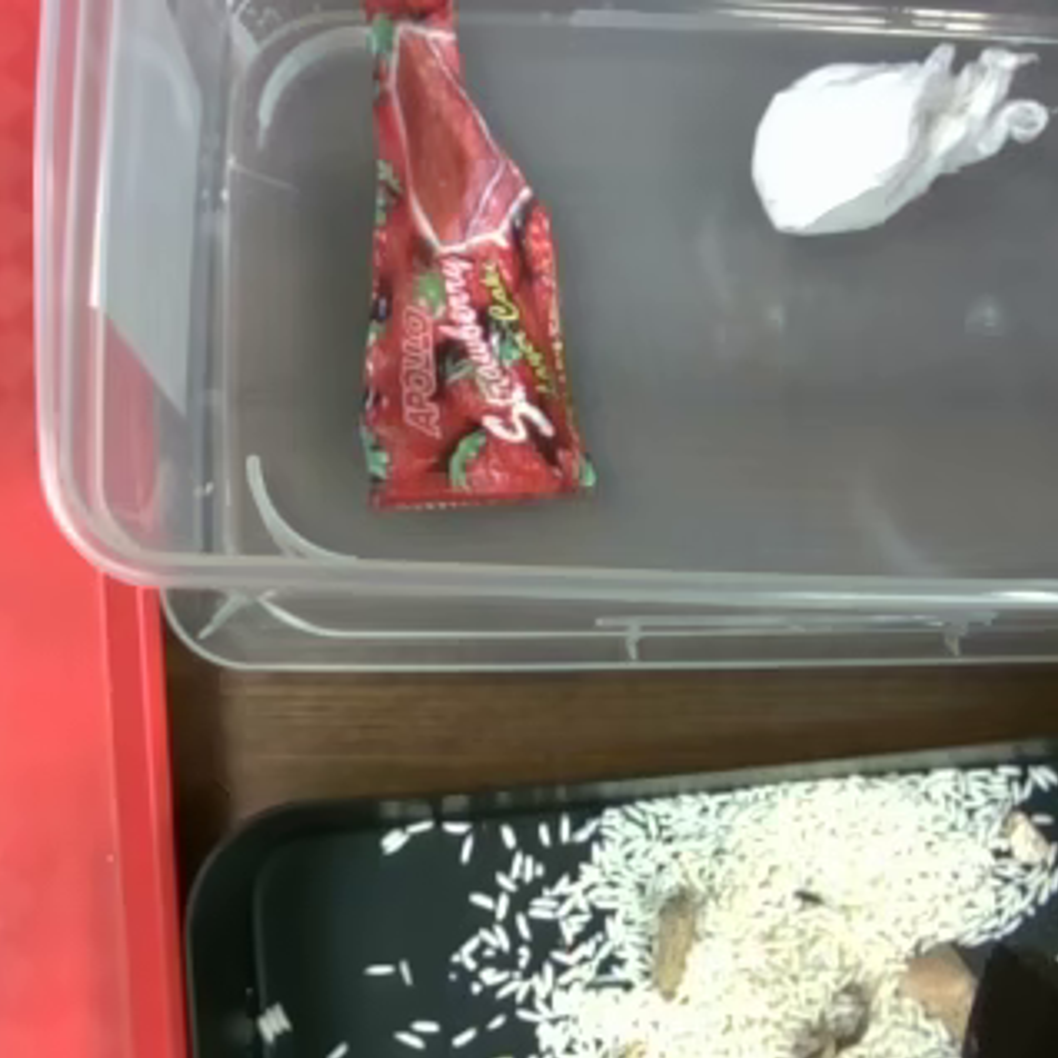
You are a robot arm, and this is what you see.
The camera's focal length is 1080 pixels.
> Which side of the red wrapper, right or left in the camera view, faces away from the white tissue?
Left.
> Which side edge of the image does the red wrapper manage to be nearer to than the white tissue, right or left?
Left.
